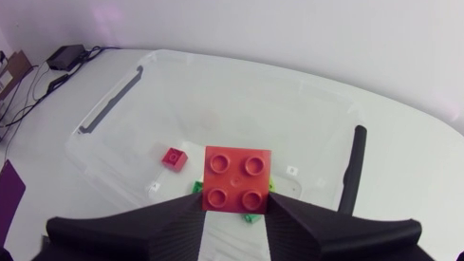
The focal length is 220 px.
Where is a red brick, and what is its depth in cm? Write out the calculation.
Location: (237, 178)
Edge pixels: (203, 178), (269, 182)
Apparent size = √((269 − 203)² + (182 − 178)²) = 66 px
Physical size ≈ 3.1 cm
Depth = focal length × physical size / apparent size = 220 × 3.1 / 66 = 10.3 cm
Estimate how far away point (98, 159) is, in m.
0.232
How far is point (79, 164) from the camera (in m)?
0.172
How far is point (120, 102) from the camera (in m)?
0.251
